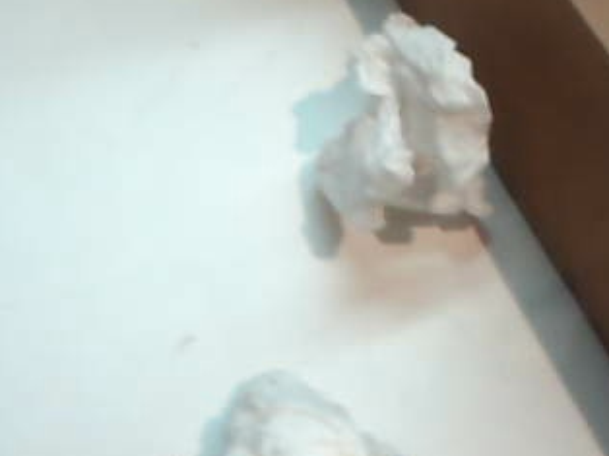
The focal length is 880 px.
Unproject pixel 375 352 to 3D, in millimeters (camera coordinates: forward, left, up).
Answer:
(193, -15, -27)

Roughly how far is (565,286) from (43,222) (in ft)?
0.390

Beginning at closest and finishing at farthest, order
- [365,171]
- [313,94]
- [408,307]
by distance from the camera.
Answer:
[365,171], [408,307], [313,94]

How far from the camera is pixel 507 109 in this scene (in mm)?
200

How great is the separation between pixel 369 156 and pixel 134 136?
61 mm

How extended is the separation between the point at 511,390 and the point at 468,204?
41 millimetres

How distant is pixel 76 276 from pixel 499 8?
0.355 feet

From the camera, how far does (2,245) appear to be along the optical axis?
19.4 cm

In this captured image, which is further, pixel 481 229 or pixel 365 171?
pixel 481 229

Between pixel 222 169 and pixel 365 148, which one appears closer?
pixel 365 148

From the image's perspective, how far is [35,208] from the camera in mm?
199

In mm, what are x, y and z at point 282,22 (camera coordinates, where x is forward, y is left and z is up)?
(228, 6, 54)

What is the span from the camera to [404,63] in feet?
0.587

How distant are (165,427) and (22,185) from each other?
0.207 ft

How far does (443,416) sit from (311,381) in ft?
0.095

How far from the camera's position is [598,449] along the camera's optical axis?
0.190 meters

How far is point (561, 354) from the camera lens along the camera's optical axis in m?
0.198

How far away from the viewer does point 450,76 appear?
17.1 centimetres

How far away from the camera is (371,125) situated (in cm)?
18.2

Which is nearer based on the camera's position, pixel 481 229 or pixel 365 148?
pixel 365 148

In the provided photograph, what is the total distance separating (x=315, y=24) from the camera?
0.229 meters

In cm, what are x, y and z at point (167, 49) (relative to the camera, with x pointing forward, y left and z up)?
(22.0, 3.4, 4.5)

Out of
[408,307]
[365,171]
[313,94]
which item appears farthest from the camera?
[313,94]
